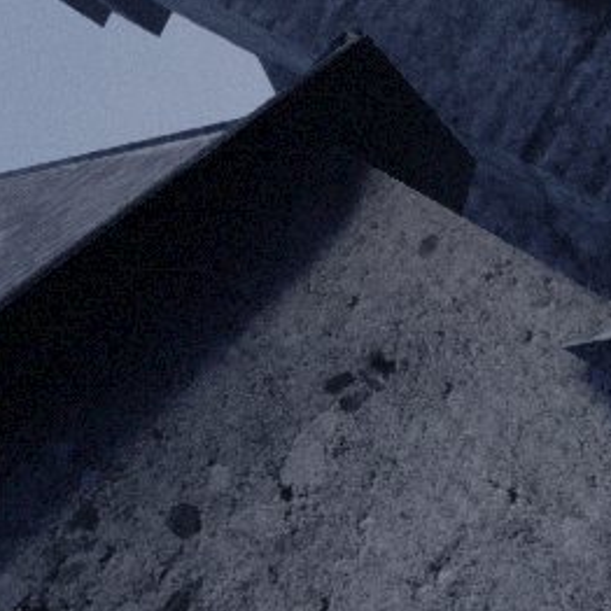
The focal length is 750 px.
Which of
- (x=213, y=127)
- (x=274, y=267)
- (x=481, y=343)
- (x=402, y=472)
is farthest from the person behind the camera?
(x=213, y=127)

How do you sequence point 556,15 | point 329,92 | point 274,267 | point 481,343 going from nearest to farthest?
point 481,343
point 274,267
point 329,92
point 556,15

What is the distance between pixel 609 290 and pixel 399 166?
358 cm

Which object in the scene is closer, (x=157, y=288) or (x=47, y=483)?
(x=47, y=483)

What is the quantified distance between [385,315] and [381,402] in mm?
536

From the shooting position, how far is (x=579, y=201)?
7171 mm

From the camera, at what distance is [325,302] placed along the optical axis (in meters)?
4.20

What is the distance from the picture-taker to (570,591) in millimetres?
3331

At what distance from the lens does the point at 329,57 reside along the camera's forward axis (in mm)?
4404

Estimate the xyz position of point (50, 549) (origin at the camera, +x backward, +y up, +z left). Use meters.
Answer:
(-3.44, -1.07, 1.13)

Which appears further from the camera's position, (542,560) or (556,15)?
(556,15)

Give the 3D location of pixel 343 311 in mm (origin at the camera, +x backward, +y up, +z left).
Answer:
(-4170, -18, -217)

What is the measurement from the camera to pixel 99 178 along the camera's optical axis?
19.1 feet

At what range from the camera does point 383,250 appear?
4.42 metres

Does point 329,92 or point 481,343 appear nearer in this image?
point 481,343

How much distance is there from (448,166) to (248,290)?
382cm

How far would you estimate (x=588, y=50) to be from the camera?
6420 mm

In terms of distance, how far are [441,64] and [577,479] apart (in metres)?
4.58

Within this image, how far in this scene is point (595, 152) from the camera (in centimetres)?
637

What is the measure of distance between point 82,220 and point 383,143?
7.95 ft

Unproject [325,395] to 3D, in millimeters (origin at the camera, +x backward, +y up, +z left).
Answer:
(-3874, -448, -104)

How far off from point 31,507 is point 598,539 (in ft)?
8.55

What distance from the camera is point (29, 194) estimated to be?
21.1ft
